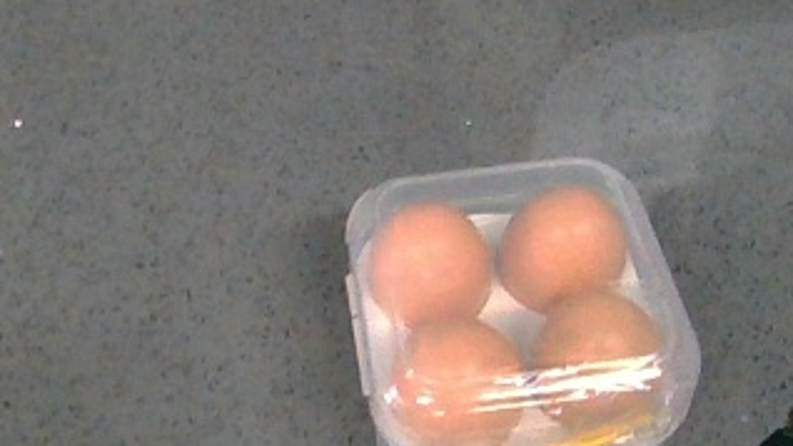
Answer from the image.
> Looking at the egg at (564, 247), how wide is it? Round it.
around 0.04 m
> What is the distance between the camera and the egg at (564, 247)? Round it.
around 0.33 m
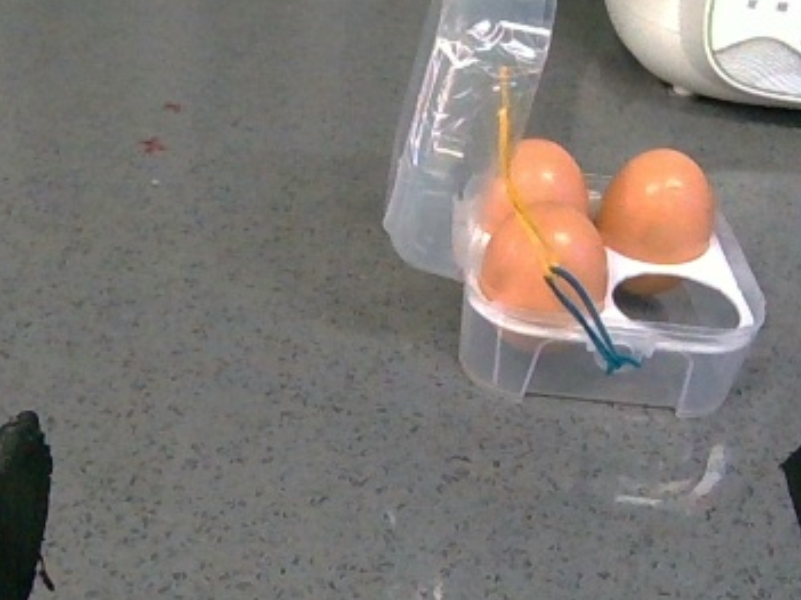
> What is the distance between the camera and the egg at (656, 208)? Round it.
around 0.33 m
